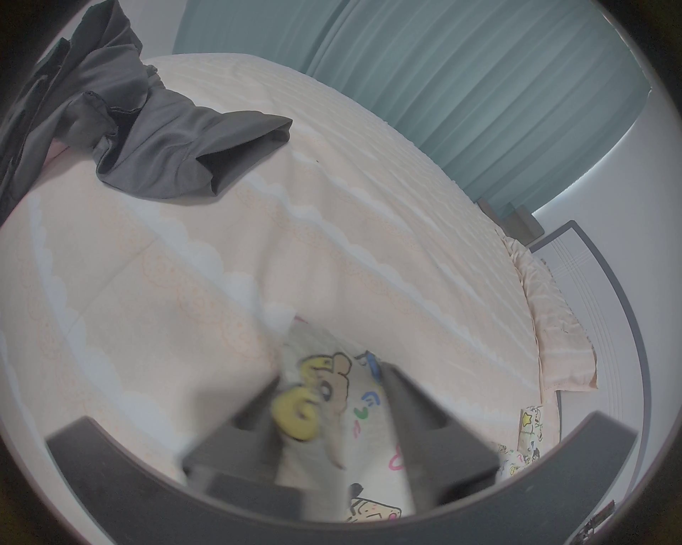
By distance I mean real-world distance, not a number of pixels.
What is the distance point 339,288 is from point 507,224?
1588mm

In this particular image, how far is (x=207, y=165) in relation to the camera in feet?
0.306

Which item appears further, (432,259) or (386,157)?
(386,157)

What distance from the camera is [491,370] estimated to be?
0.551ft

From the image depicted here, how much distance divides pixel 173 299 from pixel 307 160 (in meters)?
0.177

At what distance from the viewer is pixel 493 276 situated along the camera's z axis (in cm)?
33.5

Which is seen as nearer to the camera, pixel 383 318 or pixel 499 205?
pixel 383 318

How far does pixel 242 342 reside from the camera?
0.252ft

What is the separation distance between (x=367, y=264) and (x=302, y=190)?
84 mm

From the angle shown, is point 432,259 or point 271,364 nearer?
point 271,364

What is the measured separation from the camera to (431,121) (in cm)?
81.4

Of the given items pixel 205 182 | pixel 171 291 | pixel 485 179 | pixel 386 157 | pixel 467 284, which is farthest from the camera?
pixel 485 179

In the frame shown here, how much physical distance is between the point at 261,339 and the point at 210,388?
0.108 ft

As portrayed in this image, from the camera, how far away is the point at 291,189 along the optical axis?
143 mm

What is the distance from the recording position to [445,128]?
0.811 meters

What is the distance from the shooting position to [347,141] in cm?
26.8

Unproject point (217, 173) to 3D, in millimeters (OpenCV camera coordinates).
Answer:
(-86, -69, 104)

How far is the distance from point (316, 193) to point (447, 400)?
209mm

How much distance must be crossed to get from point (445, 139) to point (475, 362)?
4.054ft

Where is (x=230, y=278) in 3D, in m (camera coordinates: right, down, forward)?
(-0.058, 0.003, 0.088)

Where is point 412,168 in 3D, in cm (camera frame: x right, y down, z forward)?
(17.7, -25.7, 39.9)

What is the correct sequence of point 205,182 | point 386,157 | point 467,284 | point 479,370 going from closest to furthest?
point 205,182, point 479,370, point 467,284, point 386,157

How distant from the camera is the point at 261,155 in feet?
0.468
